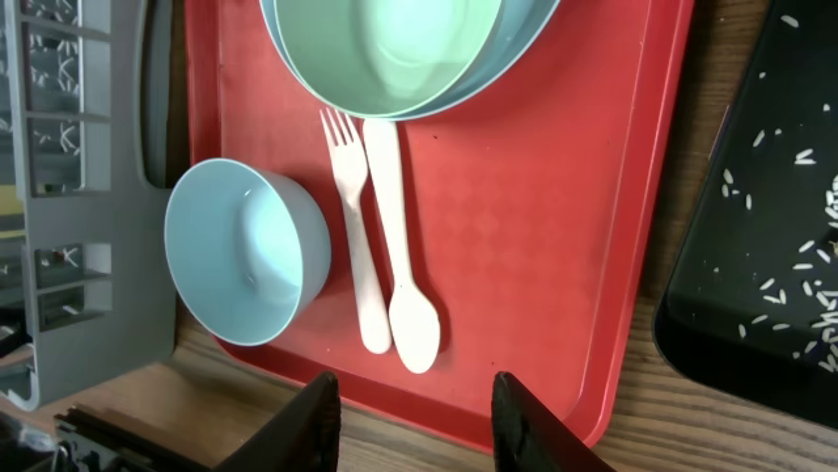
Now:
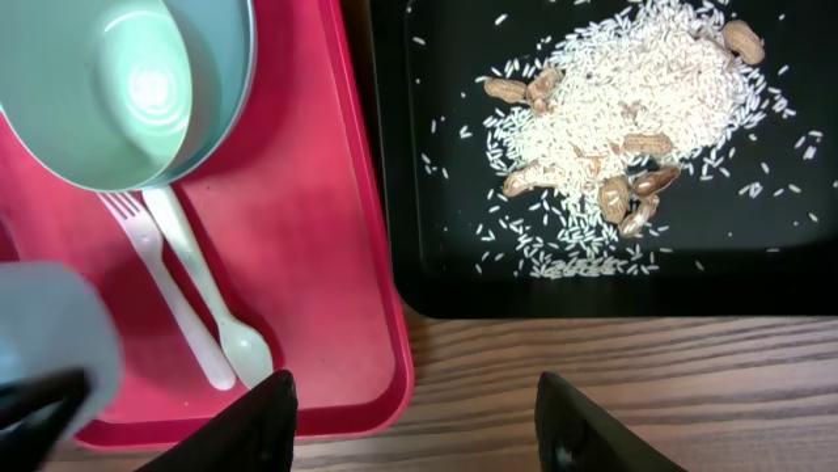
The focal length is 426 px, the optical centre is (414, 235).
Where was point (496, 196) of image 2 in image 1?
[815, 251]
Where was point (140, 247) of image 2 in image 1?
[341, 177]
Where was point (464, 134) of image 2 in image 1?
[802, 160]
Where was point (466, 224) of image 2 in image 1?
[750, 273]
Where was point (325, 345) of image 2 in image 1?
[502, 347]
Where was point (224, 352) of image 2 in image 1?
[389, 314]
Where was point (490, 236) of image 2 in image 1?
[779, 298]
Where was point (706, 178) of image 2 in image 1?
out of view
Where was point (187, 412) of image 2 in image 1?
[326, 358]
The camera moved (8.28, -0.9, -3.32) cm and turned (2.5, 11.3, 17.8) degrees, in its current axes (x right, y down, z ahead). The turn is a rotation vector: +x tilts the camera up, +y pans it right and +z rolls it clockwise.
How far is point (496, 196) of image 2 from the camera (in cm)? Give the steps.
Same point in image 1: (815, 251)
Lens distortion: small
With the camera's turn undone = (815, 251) rotated by (-2.5, -11.3, -17.8) degrees = (671, 172)
Parallax in x = 671 - 496 = 175 px
Pixels from centre = 671 - 414 = 257 px
Depth = (focal length * move right - pixels from centre * move ahead) / parallax = (426 * 8.28 - 257 * (-3.32)) / 175 = (3527.28 - (-853.24)) / 175 = 4380.52 / 175 = 25.0 cm
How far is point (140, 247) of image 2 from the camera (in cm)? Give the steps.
Same point in image 1: (341, 177)
Lens distortion: small
With the camera's turn undone = (341, 177) rotated by (-2.5, -11.3, -17.8) degrees = (240, 233)
Parallax in x = 240 - 140 = 100 px
Pixels from centre = 240 - 414 = -174 px
Depth = (focal length * move right - pixels from centre * move ahead) / parallax = (426 * 8.28 - (-174) * (-3.32)) / 100 = (3527.28 - 577.68) / 100 = 2949.6 / 100 = 29.5 cm
